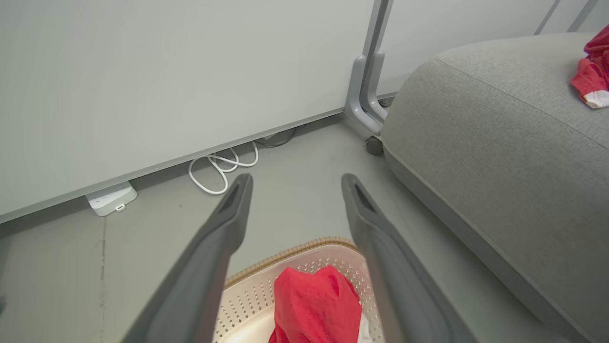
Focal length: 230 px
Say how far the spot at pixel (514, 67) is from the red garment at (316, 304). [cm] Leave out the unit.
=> 47.7
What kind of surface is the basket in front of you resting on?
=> It is on a smooth, plain grey floor.
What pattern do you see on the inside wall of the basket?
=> Rows of small holes
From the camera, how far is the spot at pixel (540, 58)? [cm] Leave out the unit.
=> 38.1
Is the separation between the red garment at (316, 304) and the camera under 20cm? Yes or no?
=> No.
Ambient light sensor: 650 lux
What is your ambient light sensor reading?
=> 650 lux
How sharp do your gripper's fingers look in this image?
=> They look blurry and out of focus.
